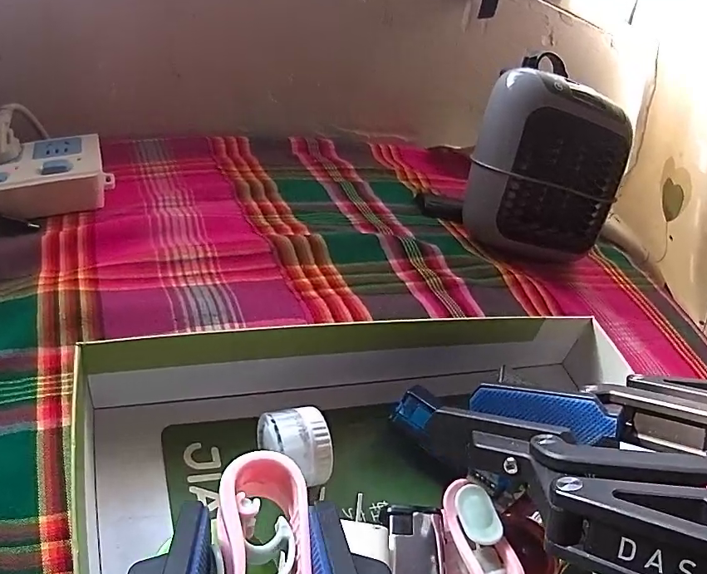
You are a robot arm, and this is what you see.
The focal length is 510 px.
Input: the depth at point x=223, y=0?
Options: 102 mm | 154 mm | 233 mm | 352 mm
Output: 352 mm
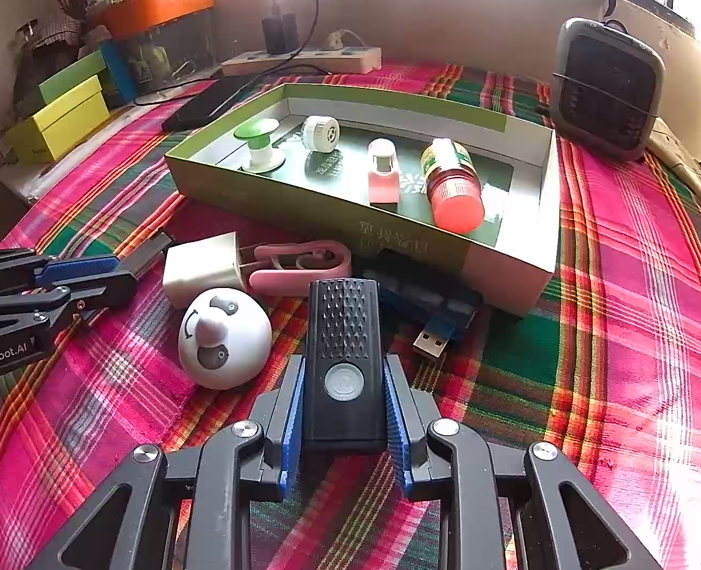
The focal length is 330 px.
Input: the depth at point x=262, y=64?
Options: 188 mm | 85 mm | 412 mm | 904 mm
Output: 412 mm
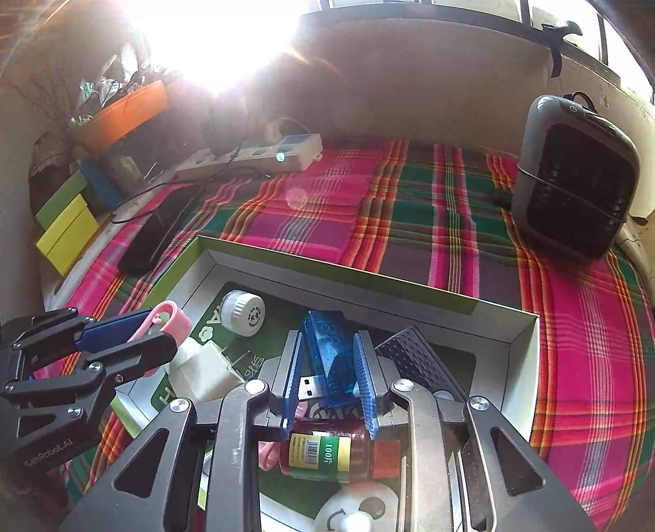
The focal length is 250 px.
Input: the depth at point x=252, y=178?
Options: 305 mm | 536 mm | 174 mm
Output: 305 mm
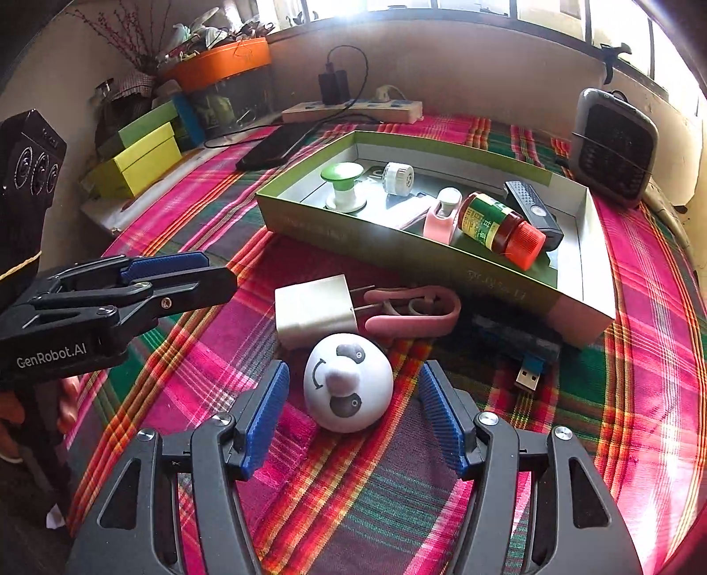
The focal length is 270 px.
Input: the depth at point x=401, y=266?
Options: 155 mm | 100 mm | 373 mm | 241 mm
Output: 155 mm
